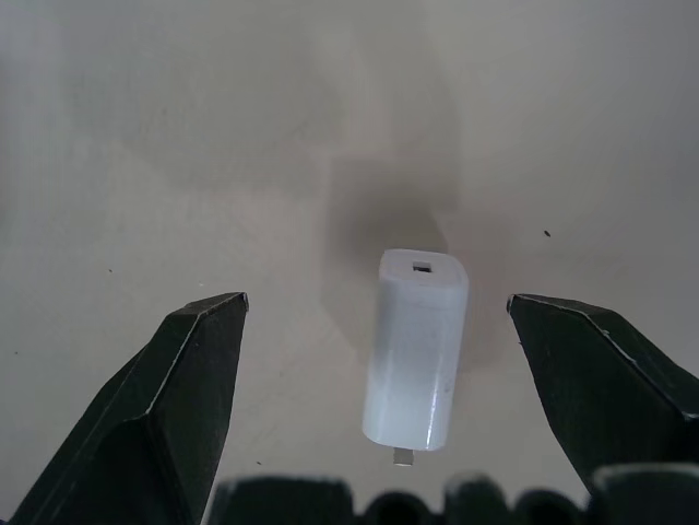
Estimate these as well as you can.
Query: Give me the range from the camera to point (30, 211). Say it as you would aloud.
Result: Fourteen centimetres.
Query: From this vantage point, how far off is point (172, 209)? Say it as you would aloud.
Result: Fourteen centimetres.
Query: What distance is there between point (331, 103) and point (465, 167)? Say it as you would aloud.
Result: Four centimetres.
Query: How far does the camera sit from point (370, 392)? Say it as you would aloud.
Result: Twelve centimetres.
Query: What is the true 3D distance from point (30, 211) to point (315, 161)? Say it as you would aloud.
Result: Ten centimetres.
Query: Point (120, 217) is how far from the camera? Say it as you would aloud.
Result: Fourteen centimetres.
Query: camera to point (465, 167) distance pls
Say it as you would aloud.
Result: Twelve centimetres.
